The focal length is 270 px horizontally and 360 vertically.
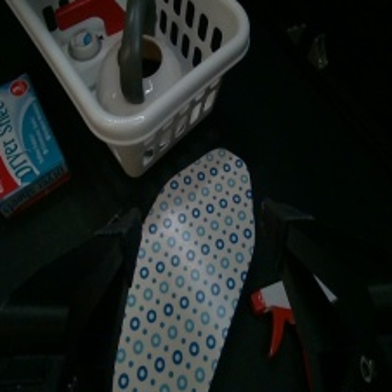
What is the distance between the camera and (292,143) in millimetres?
345

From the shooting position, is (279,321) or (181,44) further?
(181,44)

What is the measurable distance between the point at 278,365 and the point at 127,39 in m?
0.265

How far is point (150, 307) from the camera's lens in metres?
0.244

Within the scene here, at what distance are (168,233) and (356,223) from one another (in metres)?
0.212

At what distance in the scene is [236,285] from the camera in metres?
0.258

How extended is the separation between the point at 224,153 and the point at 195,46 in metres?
0.117

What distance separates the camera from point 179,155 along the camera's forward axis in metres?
0.322

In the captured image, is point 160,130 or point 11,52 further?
point 11,52

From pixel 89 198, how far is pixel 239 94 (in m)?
0.218

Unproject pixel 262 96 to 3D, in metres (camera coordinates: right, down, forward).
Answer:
(0.091, -0.102, 0.370)

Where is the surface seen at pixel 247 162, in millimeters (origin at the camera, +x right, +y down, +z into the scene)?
(61, -30, 327)

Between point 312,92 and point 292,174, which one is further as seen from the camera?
point 312,92

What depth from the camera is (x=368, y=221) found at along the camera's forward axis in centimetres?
31.3

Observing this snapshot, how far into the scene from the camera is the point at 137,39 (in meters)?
0.253

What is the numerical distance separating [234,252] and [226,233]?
0.017 meters

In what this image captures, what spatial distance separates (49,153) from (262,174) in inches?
9.38

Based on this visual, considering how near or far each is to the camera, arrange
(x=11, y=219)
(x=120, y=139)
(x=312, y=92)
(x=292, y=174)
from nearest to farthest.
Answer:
(x=120, y=139) → (x=11, y=219) → (x=292, y=174) → (x=312, y=92)

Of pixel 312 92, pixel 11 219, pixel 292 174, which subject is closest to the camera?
pixel 11 219

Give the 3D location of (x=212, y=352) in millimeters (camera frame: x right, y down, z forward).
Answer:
(14, 101, 236)

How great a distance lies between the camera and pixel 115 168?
1.011 ft

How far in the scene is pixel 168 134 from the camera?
301 millimetres

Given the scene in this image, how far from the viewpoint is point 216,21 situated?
11.94 inches
